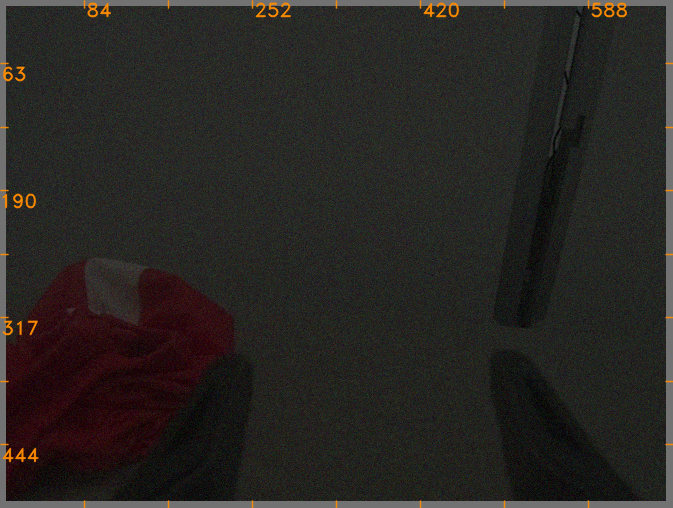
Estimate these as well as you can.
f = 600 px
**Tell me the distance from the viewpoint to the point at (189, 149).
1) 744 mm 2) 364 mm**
1

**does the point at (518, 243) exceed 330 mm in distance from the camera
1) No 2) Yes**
2

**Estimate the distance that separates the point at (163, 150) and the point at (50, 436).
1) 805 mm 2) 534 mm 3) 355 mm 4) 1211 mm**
2

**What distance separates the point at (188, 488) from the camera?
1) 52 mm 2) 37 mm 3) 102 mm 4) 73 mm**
4

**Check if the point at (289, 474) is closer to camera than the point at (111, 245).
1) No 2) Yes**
2

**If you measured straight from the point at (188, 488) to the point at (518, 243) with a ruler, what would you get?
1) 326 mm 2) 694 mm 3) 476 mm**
2

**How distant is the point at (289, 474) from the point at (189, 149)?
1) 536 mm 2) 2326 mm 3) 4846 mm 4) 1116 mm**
1

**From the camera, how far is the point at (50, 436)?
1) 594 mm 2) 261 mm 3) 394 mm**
2

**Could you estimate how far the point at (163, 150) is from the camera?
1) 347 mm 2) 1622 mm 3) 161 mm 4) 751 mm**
4

